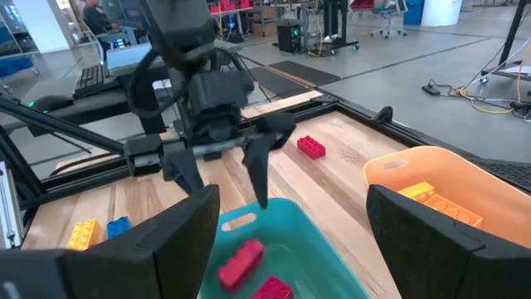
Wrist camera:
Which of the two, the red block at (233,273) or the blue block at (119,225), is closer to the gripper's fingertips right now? red block
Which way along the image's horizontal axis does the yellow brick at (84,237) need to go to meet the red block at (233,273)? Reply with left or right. right
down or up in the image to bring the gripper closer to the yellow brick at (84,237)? down
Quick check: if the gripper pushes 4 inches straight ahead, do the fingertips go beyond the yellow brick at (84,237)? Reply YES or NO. NO
